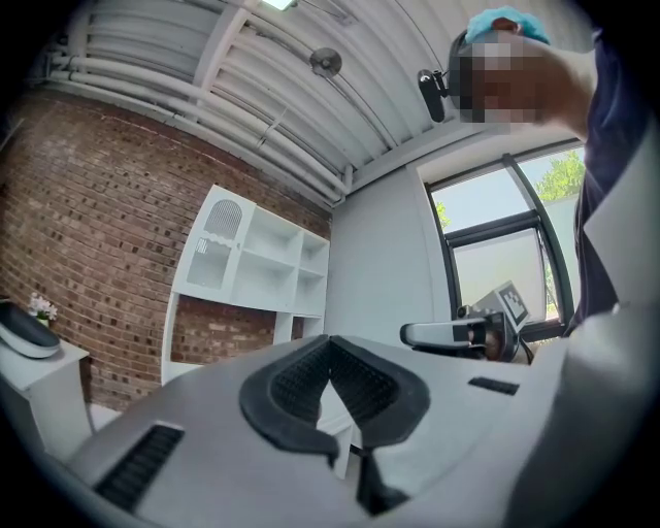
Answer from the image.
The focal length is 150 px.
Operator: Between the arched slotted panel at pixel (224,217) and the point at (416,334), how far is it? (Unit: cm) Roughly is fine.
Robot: 105 cm
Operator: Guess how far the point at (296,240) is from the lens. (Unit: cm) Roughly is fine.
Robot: 121 cm
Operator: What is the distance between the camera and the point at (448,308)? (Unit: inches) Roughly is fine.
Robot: 34 in
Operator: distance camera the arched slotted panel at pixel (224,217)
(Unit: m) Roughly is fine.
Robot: 0.81 m
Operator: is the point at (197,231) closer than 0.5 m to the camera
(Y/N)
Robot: N
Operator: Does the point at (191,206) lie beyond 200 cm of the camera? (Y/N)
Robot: N
